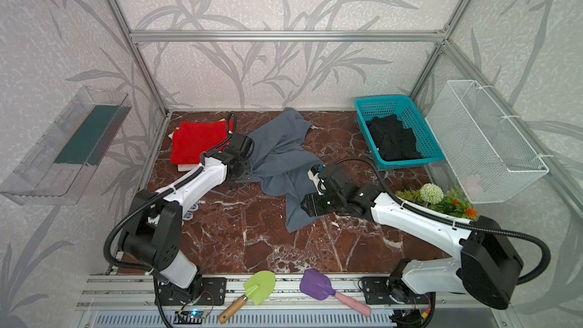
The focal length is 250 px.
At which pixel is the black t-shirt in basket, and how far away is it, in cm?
(383, 134), 107.4 cm
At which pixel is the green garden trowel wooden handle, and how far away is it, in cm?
(258, 286), 74.9 cm
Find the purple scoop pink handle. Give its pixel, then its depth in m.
(315, 284), 0.750 m
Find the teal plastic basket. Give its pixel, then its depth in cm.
(397, 134), 110.8 cm
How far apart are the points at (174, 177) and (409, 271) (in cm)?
83.8
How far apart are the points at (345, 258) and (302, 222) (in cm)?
17.6
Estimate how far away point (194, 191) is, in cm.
53.1
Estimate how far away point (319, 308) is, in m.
0.727
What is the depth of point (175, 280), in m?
0.588
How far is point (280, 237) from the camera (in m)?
0.858
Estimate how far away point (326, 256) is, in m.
0.817
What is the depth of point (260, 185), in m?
0.959
